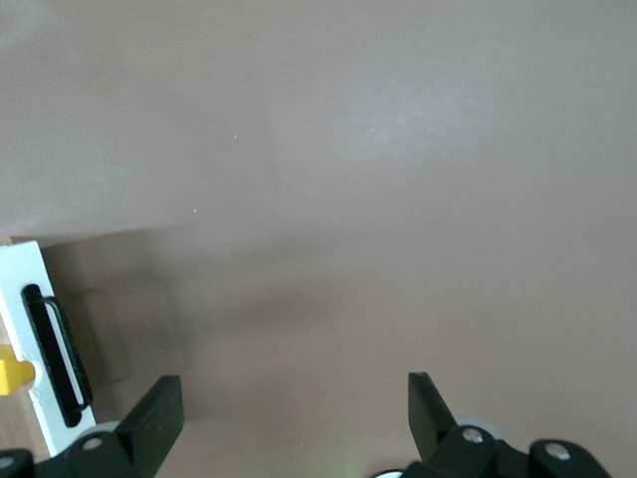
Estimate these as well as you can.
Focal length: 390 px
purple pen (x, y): Can't see any purple pen
distance from camera to the block @ 15,373 (inches): 19.4
the surface at 106,199 → the surface at 256,140 length (inches): 10.8
